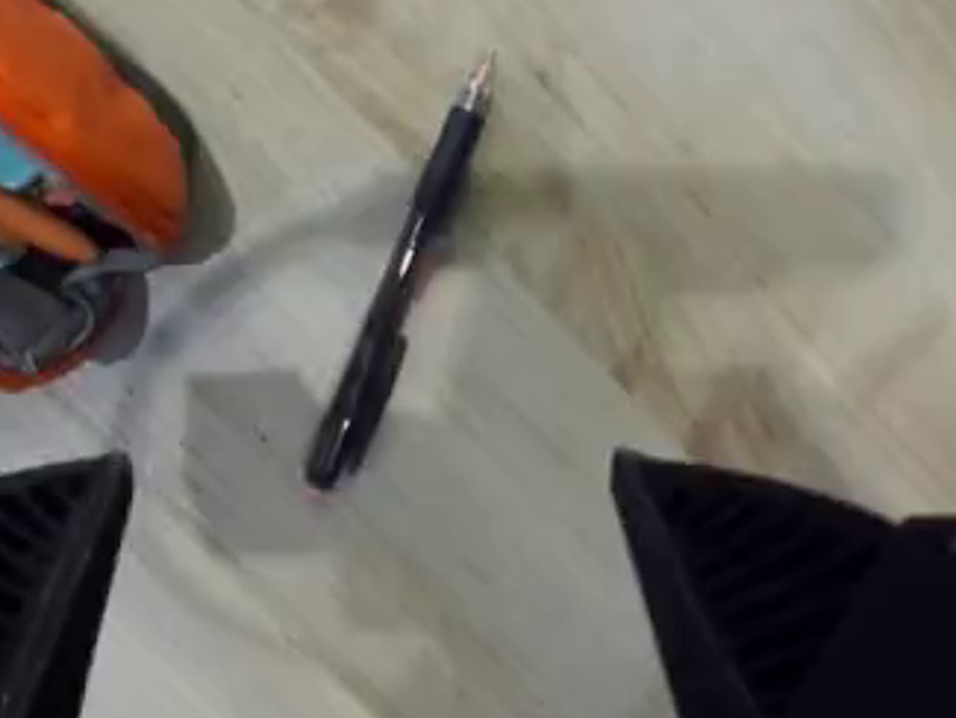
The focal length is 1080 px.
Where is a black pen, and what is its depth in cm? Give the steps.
Position in the image: (366, 381)
Edges: (321, 490), (494, 71)
Size in pixels = √((494 − 321)² + (490 − 71)²) = 453 px
Actual size ≈ 14.1 cm
Depth = focal length × actual size ÷ size in pixels = 1080 × 14.1 ÷ 453 = 33.6 cm
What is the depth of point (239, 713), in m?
0.37
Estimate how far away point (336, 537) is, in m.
0.36
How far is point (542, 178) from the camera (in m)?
0.34
